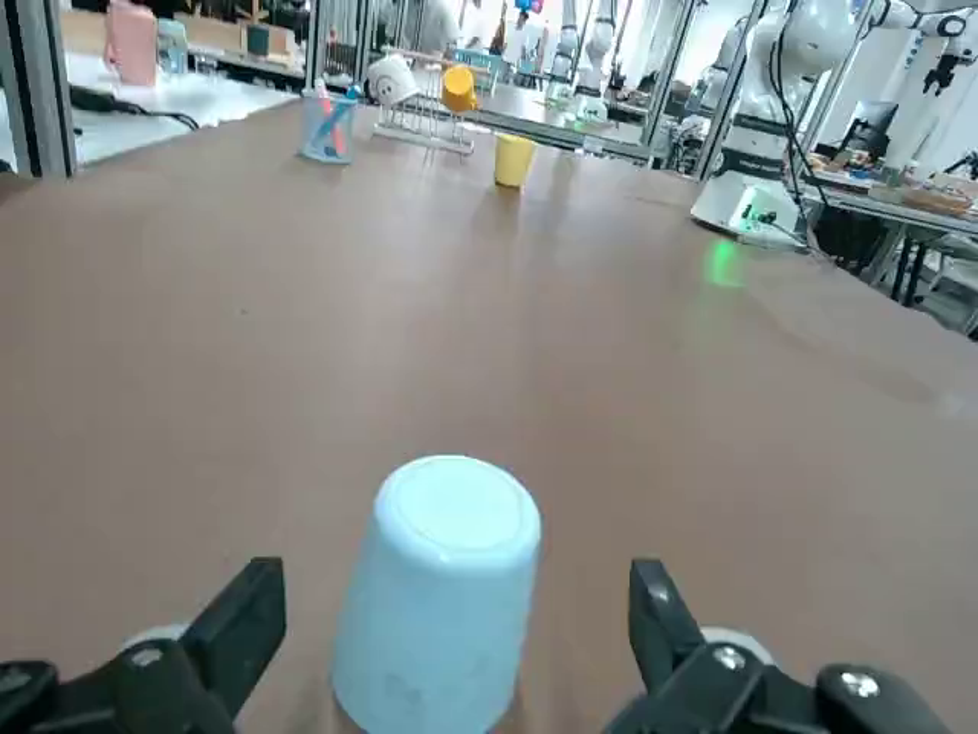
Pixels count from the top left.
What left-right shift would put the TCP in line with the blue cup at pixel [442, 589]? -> 0.3 inches left or so.
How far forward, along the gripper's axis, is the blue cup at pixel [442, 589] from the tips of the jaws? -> About 1.0 inches, forward only.
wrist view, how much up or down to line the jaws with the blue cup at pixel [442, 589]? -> Around 0.7 inches down, I think.
